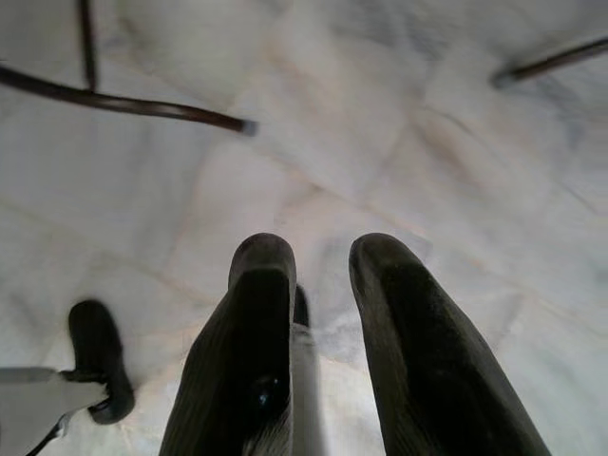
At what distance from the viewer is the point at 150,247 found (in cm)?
64.3

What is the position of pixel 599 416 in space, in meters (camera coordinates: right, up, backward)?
(0.520, -0.329, -0.667)

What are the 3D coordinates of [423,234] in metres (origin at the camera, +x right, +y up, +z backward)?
(0.208, -0.012, -0.654)

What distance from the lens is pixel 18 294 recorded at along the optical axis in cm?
64.1

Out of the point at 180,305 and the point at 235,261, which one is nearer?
the point at 235,261

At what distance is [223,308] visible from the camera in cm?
7.0

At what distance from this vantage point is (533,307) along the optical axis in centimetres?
66.0

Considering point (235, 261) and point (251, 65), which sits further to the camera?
point (251, 65)

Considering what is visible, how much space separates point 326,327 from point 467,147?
393 mm

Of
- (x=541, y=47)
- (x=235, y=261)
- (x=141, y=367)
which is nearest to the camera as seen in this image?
(x=235, y=261)

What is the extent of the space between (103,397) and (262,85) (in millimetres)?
567

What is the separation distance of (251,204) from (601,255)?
2.015ft

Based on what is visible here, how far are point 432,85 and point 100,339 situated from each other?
70.2cm

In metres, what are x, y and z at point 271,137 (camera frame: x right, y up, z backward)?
(-0.051, 0.152, -0.650)

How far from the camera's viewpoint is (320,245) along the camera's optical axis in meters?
0.650

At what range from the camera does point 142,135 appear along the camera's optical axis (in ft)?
2.129

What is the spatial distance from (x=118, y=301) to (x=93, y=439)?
23.0 cm

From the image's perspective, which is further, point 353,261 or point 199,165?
point 199,165

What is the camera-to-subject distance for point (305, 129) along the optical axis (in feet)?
2.135

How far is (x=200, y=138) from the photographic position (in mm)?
649

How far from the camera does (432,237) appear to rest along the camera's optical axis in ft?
2.146

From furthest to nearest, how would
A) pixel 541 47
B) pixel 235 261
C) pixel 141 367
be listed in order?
pixel 541 47 > pixel 141 367 > pixel 235 261

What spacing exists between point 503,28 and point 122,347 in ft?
2.963
